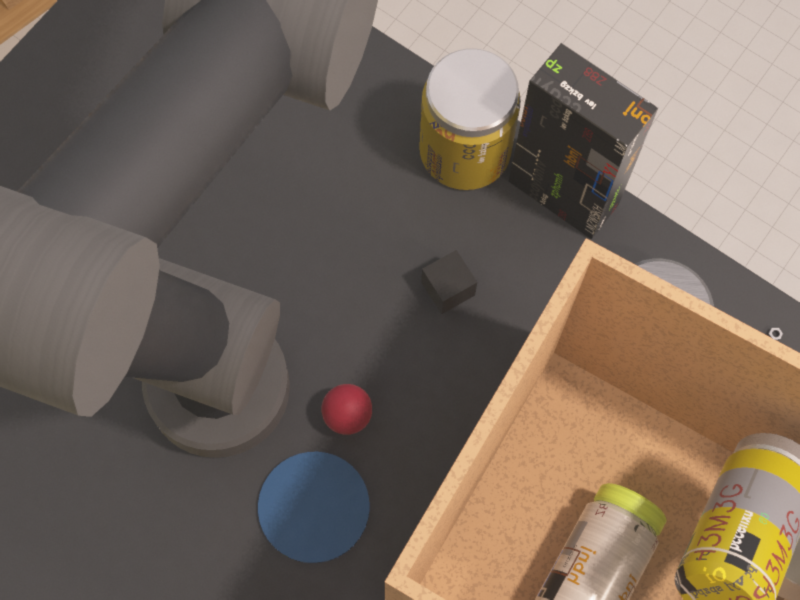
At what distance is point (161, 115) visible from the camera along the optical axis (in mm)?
639

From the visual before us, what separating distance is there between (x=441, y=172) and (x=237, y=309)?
27.4 centimetres

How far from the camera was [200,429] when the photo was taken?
102.8 centimetres

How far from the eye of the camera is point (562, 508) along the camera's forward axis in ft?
3.420

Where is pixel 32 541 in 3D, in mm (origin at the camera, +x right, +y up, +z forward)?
(-284, -187, 1034)

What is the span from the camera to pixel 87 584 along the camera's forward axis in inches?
40.30

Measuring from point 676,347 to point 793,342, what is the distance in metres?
0.202

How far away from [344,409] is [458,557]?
0.144 meters

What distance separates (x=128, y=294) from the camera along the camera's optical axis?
604 mm

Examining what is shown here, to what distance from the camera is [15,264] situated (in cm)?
57.1

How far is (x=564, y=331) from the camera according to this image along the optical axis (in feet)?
3.373

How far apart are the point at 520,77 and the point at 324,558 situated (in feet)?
4.284

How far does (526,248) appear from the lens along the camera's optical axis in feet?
3.664

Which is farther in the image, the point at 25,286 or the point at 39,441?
the point at 39,441

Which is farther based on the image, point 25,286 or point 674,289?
point 674,289

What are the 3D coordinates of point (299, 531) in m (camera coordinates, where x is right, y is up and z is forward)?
(-0.078, -0.179, 1.034)

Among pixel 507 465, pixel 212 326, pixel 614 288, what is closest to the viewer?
pixel 212 326
